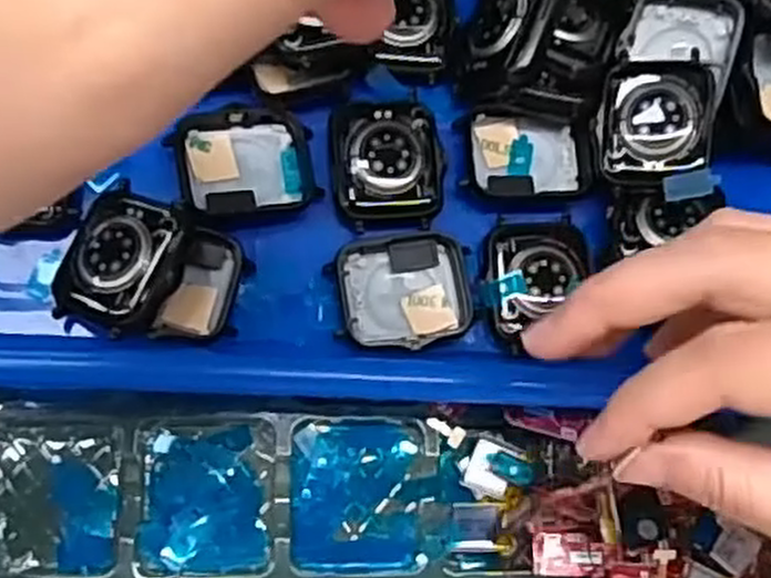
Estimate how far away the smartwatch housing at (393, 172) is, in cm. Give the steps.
Edges: (386, 103), (386, 226)
Physical size ≈ 4.1 cm
Size in the image = 226 − 103 = 123 px
Focal length ≈ 870 px
Distance = focal length × physical size ÷ size in the image = 870 × 4.1 ÷ 123 = 29.0 cm
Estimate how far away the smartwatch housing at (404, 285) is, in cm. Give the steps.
Edges: (337, 292), (470, 292)
Physical size ≈ 4.4 cm
Size in the image = 470 − 337 = 133 px
Distance = focal length × physical size ÷ size in the image = 870 × 4.4 ÷ 133 = 28.8 cm
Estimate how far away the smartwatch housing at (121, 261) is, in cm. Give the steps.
Edges: (146, 198), (95, 329)
Physical size ≈ 4.3 cm
Size in the image = √((146 − 95)² + (329 − 198)²) = 141 px
Distance = focal length × physical size ÷ size in the image = 870 × 4.3 ÷ 141 = 26.5 cm
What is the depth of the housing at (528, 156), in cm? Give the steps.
Edges: (468, 156), (588, 156)
Physical size ≈ 4.1 cm
Size in the image = 588 − 468 = 120 px
Distance = focal length × physical size ÷ size in the image = 870 × 4.1 ÷ 120 = 29.7 cm
